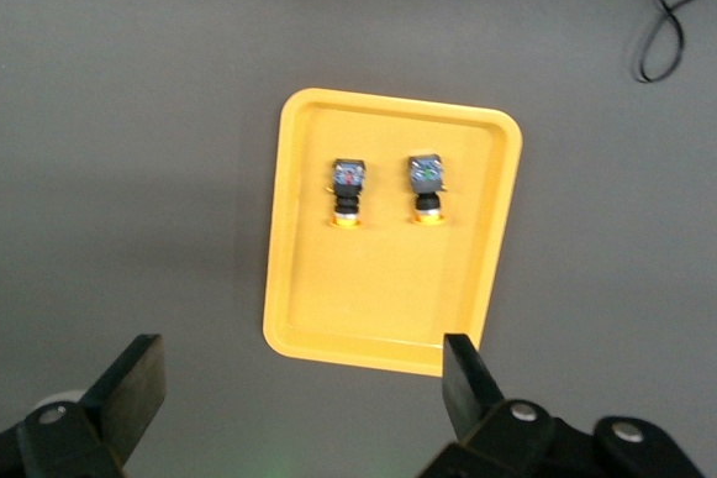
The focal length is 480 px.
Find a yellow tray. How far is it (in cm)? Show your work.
Pixel: (369, 295)
Endpoints: (371, 367), (405, 99)
Apparent span = sqrt((405 - 371)**2 + (367 - 99)**2) = 270 px
True span ~ 33.6 cm
Distance = focal length * true span / apparent span = 480 * 33.6 / 270 = 59.7 cm
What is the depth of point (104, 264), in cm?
61.7
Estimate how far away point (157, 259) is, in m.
0.611
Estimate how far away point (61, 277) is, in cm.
62.5
